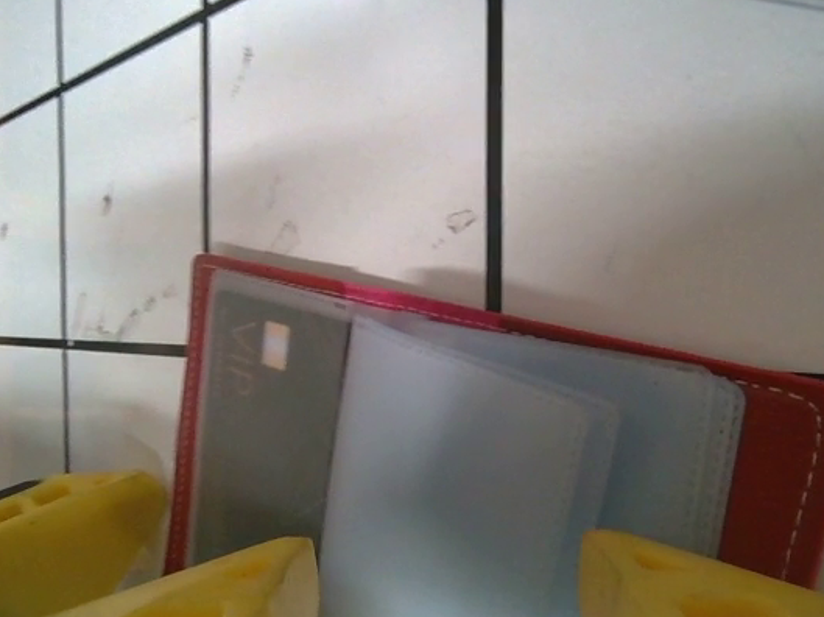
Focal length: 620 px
**Question:** How far above or below the gripper's pointing line does the red wallet seen at (798, 424) sit in the in-hand camera?
[1] down by 2 centimeters
[2] up by 2 centimeters
**Answer:** [2] up by 2 centimeters

**Question:** Looking at the image, how far left or right of the fingertips is the red wallet seen at (798, 424)?
[1] left by 5 centimeters
[2] right by 5 centimeters
**Answer:** [2] right by 5 centimeters

**Question:** Say the depth of the red wallet seen at (798, 424).
[1] 47 centimeters
[2] 16 centimeters
[3] 9 centimeters
[4] 27 centimeters
**Answer:** [3] 9 centimeters

